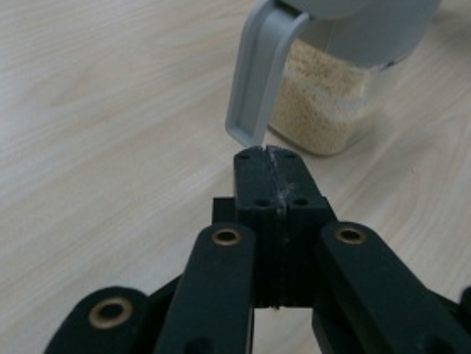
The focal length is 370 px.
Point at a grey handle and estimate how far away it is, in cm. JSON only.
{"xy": [277, 22], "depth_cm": 15.5}
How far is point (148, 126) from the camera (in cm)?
22.6
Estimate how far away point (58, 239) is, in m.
0.17
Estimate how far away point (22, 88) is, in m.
0.24
